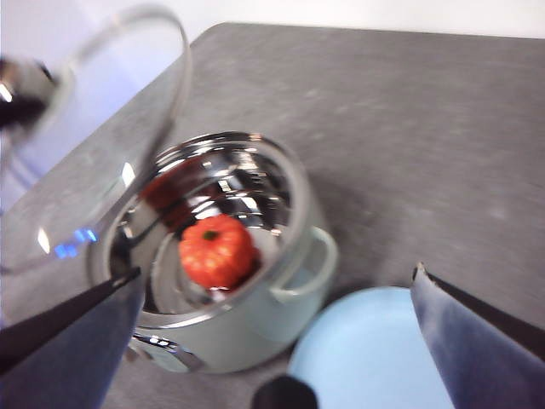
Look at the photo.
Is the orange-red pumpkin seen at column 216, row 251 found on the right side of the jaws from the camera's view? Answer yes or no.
no
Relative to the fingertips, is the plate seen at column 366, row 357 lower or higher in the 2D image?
In the 2D image, the plate seen at column 366, row 357 appears lower than the fingertips.
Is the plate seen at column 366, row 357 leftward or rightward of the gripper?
From what I can see, right.
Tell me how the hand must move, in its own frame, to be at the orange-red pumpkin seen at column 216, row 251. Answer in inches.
Move the gripper 2.4 in to the left, 4.3 in down and 8.7 in forward.
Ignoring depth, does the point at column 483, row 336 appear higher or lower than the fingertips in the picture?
In the picture, the point at column 483, row 336 appears lower than the fingertips.
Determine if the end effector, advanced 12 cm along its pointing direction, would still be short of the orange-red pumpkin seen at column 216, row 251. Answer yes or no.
yes
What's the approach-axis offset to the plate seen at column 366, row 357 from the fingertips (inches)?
The plate seen at column 366, row 357 is 7.2 in ahead.
